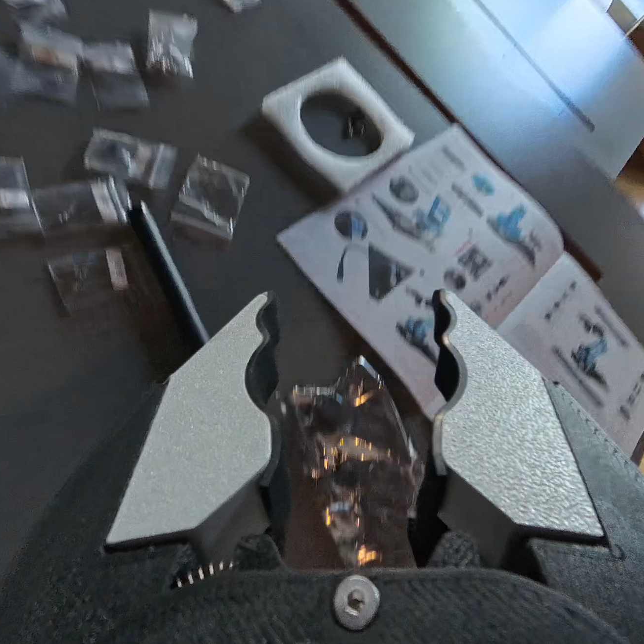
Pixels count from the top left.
1. In three-dimensional space, how far apart are the point at column 495, row 578 and the unfolded picture sheet located at column 426, row 224? Reply in plain English.
distance from the point at column 495, row 578 to the unfolded picture sheet located at column 426, row 224 is roughly 39.7 cm
2. Give me the depth of the black rod located at column 169, row 270. Reply in plain English.
The distance from the camera to the black rod located at column 169, row 270 is 31.6 cm.
3. Along the viewing direction, how far away is the unfolded picture sheet located at column 426, row 224? Reply in plain English.
Relative to the camera, the unfolded picture sheet located at column 426, row 224 sits at a depth of 41.1 cm.
